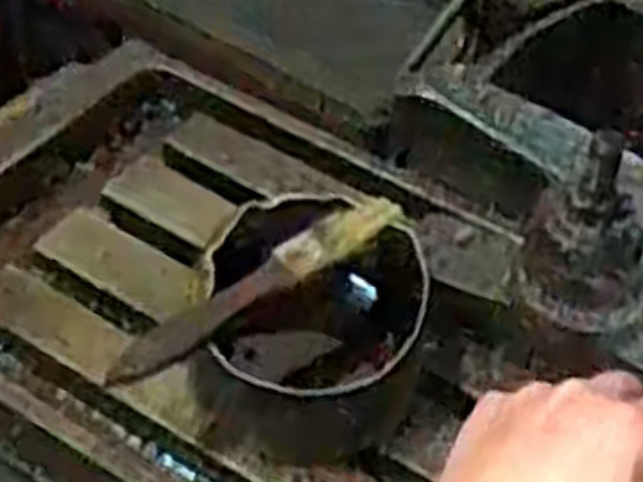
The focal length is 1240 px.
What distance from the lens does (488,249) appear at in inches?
23.88

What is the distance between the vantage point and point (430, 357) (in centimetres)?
57.5

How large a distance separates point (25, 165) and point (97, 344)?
14.1cm

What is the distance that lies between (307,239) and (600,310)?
0.431 ft

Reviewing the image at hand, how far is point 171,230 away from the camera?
66.9cm

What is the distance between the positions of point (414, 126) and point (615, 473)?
0.355 m

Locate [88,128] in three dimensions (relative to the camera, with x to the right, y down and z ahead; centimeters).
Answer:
(-13.5, -6.6, 72.0)

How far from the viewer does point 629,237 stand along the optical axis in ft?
1.744

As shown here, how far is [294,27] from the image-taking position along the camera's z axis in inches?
67.30

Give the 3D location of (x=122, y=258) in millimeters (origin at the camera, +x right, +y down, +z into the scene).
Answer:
(-103, 9, 647)

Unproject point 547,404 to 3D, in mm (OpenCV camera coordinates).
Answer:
(81, 58, 446)

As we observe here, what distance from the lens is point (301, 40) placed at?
67.68 inches

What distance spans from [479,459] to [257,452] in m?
0.140

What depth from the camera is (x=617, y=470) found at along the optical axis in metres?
0.424

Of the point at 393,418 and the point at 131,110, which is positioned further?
the point at 131,110

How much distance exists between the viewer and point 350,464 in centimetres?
54.2

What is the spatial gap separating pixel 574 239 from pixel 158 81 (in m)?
0.326

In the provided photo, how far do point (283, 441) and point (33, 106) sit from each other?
0.285 m

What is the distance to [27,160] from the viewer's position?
2.260 ft
